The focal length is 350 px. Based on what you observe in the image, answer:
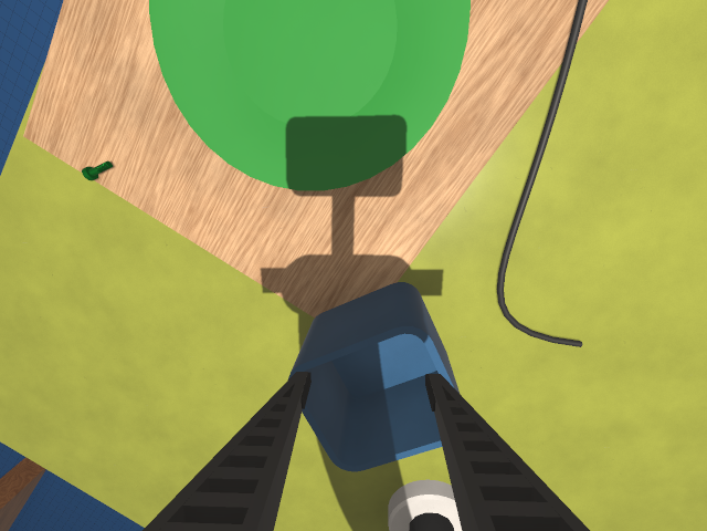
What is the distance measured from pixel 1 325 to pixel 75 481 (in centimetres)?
20.9

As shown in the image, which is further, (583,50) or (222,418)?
(222,418)

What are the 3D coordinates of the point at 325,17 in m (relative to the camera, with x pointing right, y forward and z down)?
(-0.020, 0.251, -0.179)

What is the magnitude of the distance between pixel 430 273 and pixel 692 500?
14.33 inches

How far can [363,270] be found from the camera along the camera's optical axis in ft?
1.018

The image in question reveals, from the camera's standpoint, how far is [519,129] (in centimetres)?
26.6

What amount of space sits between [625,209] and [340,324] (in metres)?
0.244

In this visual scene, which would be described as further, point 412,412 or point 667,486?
point 667,486

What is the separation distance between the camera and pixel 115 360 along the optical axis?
362 mm

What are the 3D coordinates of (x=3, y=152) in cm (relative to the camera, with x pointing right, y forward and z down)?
(-124.9, 124.5, -40.5)

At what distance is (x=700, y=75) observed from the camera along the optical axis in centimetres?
24.7

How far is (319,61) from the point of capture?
10.24 inches

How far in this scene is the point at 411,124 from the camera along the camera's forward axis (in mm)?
258

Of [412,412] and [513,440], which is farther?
[513,440]

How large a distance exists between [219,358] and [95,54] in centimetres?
28.0

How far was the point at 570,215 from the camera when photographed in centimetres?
28.2

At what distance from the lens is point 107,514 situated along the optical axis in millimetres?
1766
